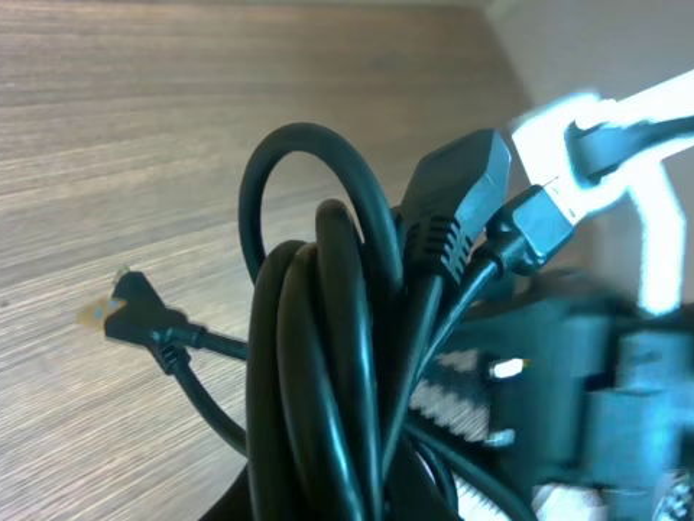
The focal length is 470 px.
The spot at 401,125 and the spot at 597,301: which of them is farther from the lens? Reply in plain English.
Looks like the spot at 401,125.
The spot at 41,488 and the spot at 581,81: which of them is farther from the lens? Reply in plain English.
Looks like the spot at 581,81.
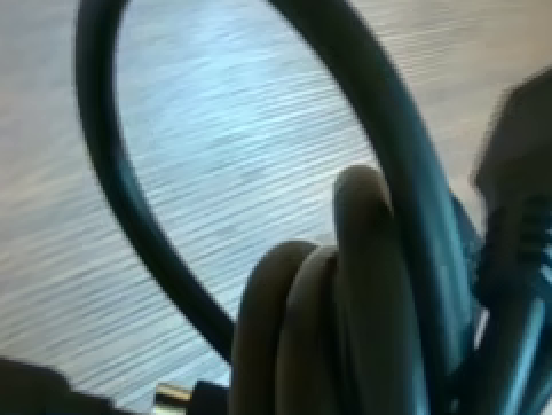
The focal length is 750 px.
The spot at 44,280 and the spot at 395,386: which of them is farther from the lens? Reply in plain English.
Looks like the spot at 44,280.
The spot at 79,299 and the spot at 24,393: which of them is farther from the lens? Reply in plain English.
Looks like the spot at 79,299.
